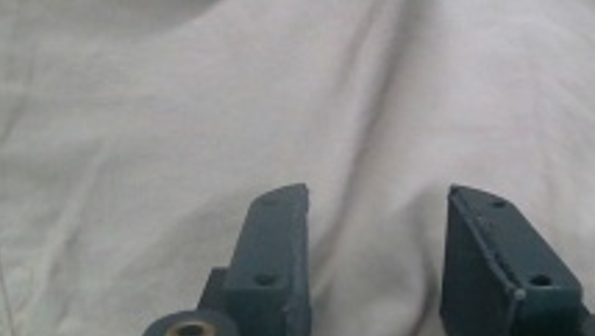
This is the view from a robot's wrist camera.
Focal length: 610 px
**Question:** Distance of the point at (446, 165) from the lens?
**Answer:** 13.4 centimetres

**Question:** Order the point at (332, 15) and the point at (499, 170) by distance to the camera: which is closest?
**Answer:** The point at (499, 170)

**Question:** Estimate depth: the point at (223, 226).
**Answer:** 13.0 centimetres

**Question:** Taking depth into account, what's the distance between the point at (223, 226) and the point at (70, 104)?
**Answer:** 4.9 centimetres

